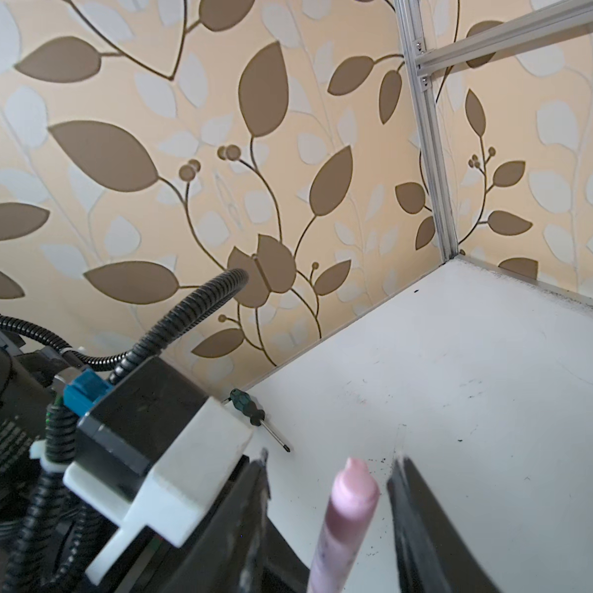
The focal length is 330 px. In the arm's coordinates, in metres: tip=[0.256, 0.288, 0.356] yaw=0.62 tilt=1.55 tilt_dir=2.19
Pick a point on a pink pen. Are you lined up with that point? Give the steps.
Pink pen: at (355, 492)
Going straight down, the gripper lands: below the image
Offset right in the image ≈ 0.010 m
Offset up in the image ≈ -0.011 m (measured in the arm's xy plane; from this camera angle, the point appears above the landing spot)
Image right, in the arm's axes = (cos(yaw), sin(yaw)) = (cos(0.62), sin(0.62)) = (0.814, 0.581)
Image up, in the arm's axes = (-sin(yaw), cos(yaw)) = (-0.581, 0.814)
Move = offset right · image right + offset up · image up = 0.010 · (0.814, 0.581) + (-0.011) · (-0.581, 0.814) = (0.015, -0.003) m
Target = tip + move = (0.256, 0.288) + (0.015, -0.003) = (0.271, 0.285) m
Length of the move = √(0.015² + (-0.003)²) = 0.015 m
Lined up (within 0.02 m)? 0.015 < 0.02, so yes
